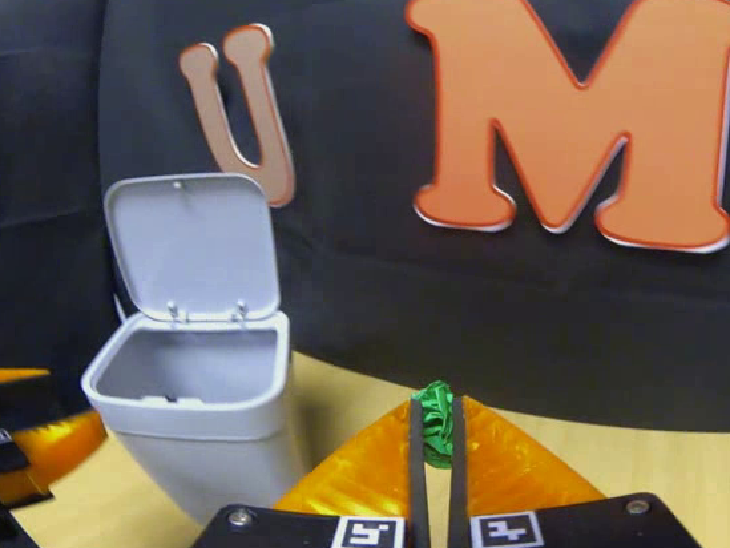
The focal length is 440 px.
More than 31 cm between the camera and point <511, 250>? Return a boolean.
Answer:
True
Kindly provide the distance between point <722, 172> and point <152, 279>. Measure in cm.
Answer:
Roughly 61.8 cm.
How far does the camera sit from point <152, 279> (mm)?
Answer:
Roughly 460 mm.
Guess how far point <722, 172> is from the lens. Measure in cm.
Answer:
Roughly 27.9 cm.
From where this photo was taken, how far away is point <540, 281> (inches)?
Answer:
Roughly 17.6 in.
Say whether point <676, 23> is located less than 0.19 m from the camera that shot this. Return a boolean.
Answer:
False
